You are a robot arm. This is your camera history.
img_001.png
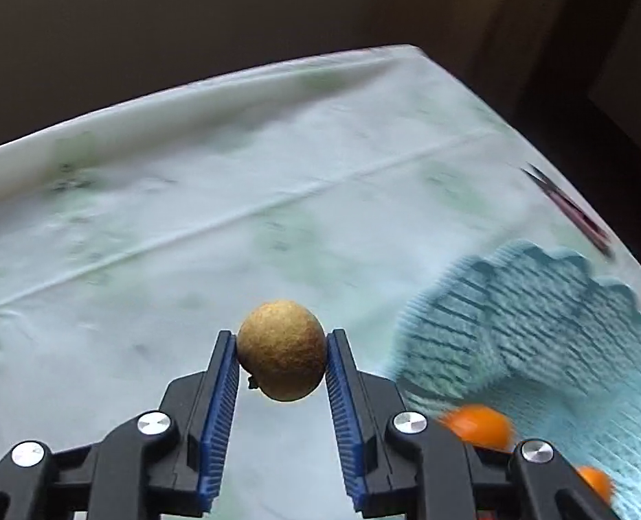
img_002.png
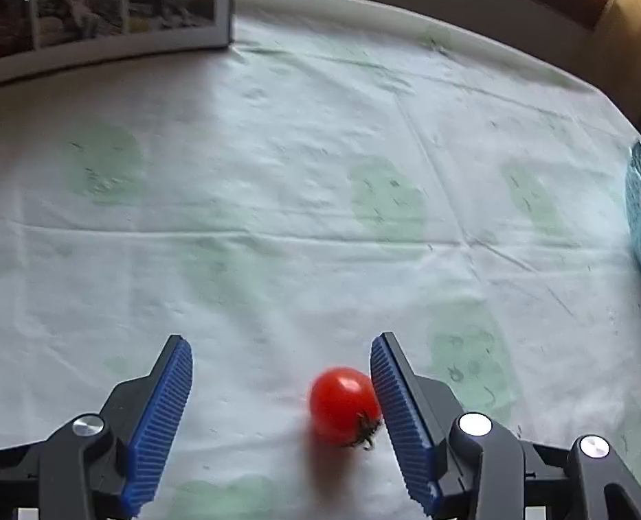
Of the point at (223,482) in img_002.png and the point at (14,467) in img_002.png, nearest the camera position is the point at (14,467) in img_002.png.
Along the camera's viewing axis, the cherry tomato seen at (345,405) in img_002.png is 13 cm out.
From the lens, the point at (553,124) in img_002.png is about 37 cm away.
